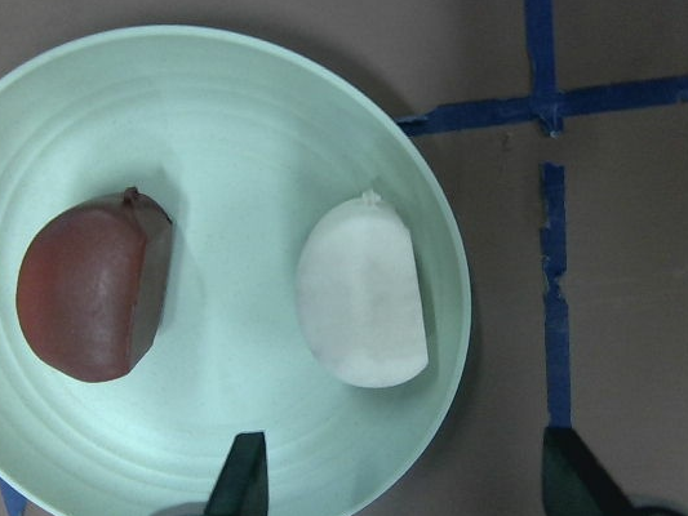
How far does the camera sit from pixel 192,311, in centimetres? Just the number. 23.7
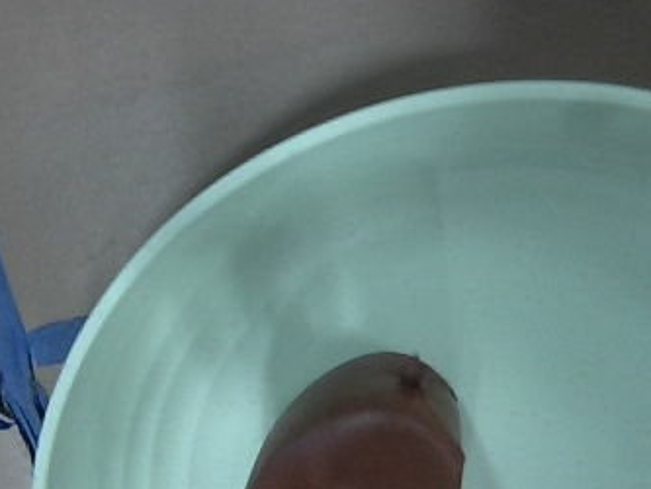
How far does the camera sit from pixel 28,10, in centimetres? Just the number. 18.5
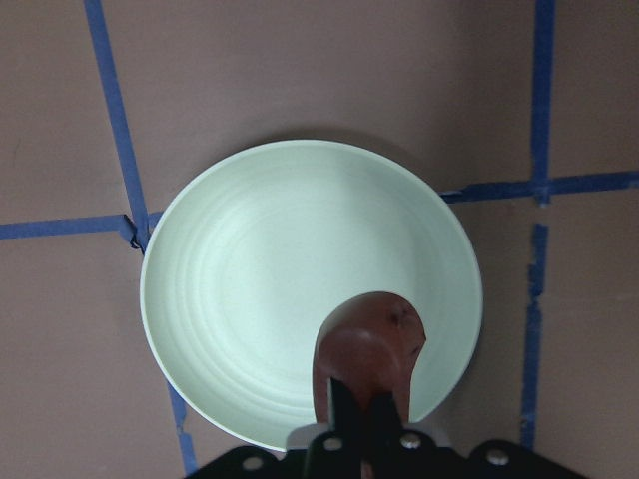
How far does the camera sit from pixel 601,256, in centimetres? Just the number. 28.0
